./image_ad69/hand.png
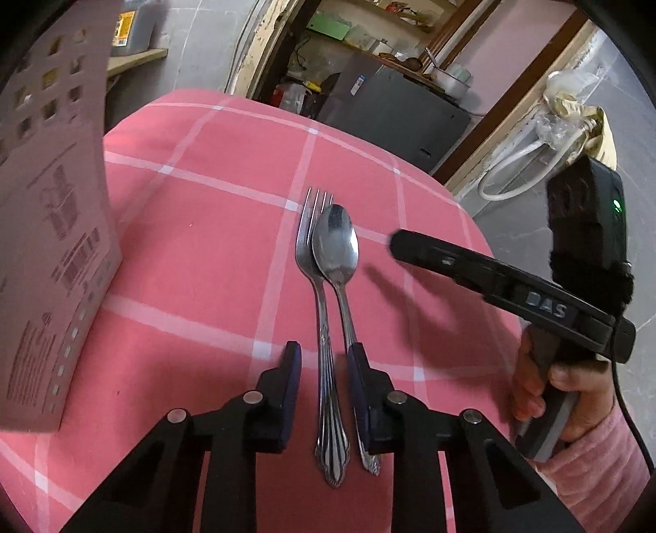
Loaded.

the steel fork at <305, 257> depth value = 158 millimeters
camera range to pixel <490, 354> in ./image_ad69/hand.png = 180 millimeters
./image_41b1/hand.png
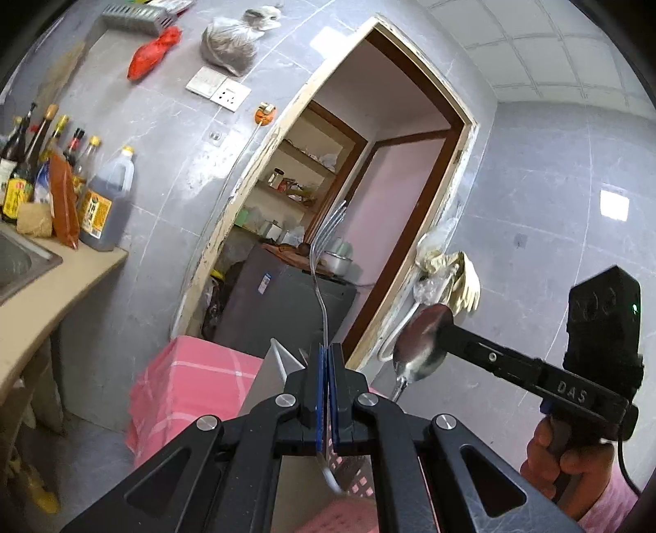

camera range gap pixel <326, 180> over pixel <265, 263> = 813 millimeters
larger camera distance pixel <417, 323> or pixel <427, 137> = pixel <427, 137>
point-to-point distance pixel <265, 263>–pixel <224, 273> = 693 millimeters
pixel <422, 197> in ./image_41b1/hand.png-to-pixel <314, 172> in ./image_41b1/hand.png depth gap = 1014 millimeters
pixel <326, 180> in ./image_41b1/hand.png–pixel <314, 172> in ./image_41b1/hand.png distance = 130 millimeters
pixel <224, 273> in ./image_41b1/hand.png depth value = 1816 millimeters
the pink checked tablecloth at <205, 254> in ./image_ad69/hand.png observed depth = 130 millimeters
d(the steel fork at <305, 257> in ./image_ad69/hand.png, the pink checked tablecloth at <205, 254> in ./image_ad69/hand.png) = 62 millimeters
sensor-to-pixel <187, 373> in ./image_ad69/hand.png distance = 97 millimeters
